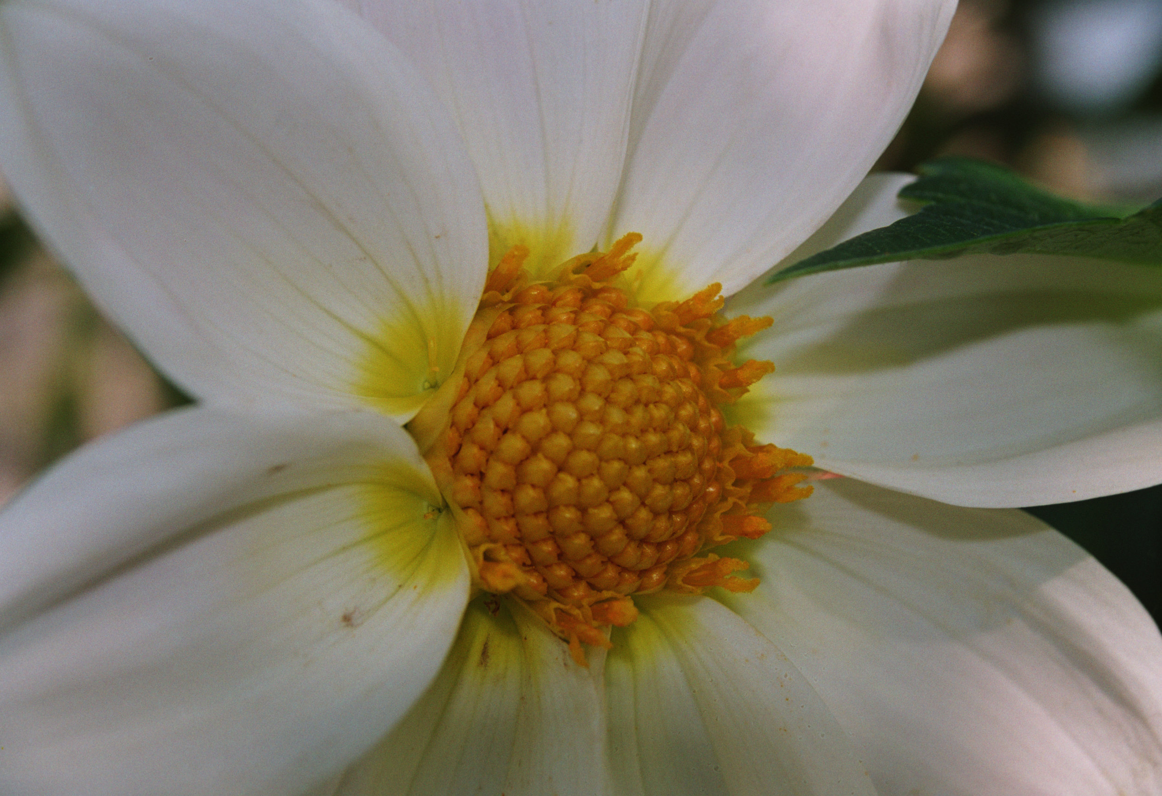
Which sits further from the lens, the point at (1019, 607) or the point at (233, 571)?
point at (1019, 607)
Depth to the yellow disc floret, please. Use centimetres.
8.8
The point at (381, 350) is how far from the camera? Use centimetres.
8.6
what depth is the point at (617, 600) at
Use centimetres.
9.1
